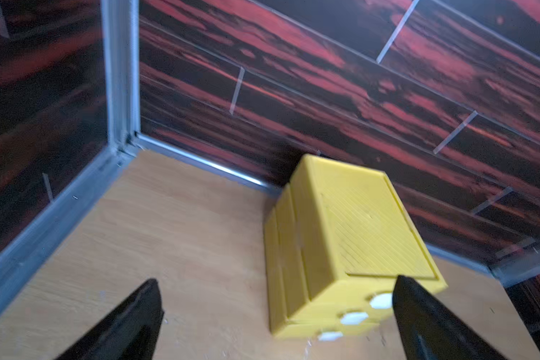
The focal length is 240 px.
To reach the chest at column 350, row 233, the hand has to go right.
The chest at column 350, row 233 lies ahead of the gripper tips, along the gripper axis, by 187 millimetres.
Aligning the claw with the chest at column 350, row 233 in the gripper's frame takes 105 millimetres right and 154 millimetres down.
